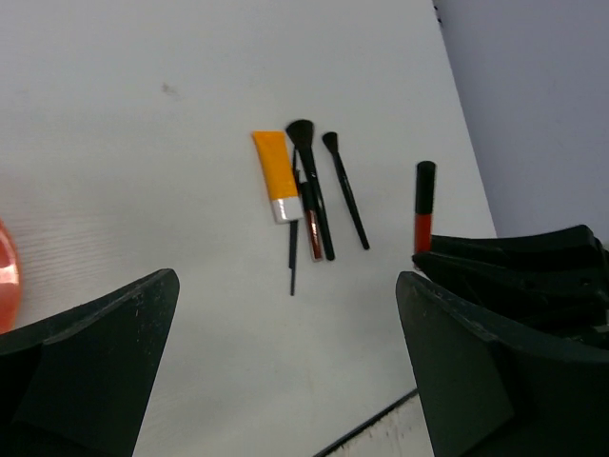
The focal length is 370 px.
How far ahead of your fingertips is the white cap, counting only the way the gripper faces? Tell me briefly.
22.3 centimetres forward.

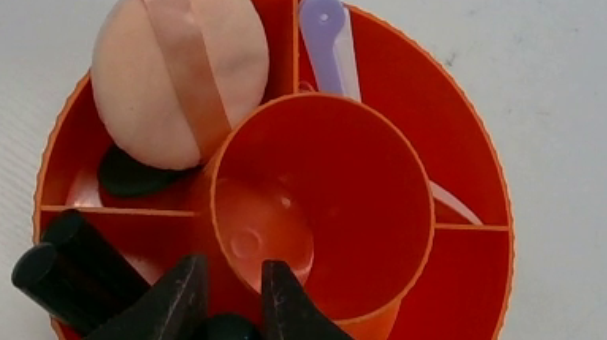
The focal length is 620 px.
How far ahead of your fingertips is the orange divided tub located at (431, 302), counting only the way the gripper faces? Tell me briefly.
3.0 centimetres forward.

